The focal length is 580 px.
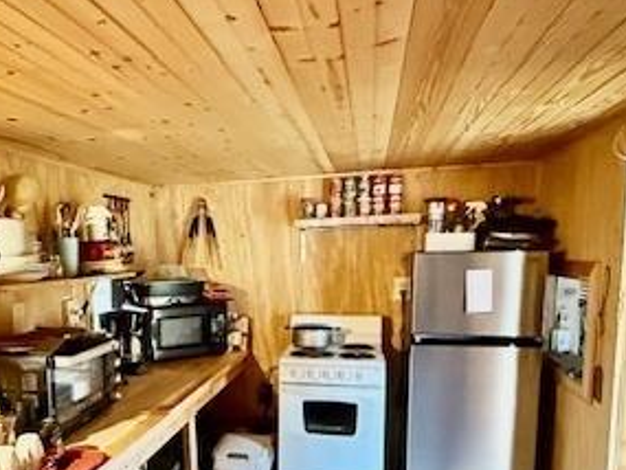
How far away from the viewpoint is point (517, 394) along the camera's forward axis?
3070 millimetres

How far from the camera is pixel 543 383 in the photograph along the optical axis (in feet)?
10.5

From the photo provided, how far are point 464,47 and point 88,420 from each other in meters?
1.74

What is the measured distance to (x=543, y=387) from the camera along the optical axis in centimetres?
320

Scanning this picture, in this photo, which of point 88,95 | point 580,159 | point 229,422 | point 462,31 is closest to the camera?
point 462,31

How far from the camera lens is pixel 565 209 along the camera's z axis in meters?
3.19

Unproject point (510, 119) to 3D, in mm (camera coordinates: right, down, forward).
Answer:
(695, -402, 2508)

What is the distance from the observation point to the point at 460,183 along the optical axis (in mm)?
3783

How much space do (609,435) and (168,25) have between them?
2133 millimetres

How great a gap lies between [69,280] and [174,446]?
41.9 inches

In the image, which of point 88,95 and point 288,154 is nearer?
point 88,95

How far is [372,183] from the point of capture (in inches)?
147

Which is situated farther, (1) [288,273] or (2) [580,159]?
(1) [288,273]

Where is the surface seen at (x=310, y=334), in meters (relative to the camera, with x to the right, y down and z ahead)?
(-0.04, 0.59, 3.42)

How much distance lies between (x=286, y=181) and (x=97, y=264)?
159cm

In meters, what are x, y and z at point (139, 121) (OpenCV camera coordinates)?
(-0.63, -0.40, 2.07)

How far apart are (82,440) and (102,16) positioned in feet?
4.60

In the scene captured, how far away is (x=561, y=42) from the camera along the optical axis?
1.58 meters

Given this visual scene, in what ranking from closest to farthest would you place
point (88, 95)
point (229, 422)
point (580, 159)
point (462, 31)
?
point (462, 31) < point (88, 95) < point (580, 159) < point (229, 422)

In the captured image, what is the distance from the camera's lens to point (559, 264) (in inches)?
125

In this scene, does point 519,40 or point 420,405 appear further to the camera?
point 420,405

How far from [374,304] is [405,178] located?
0.77 meters

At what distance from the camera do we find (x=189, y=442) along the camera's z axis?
2.77 metres
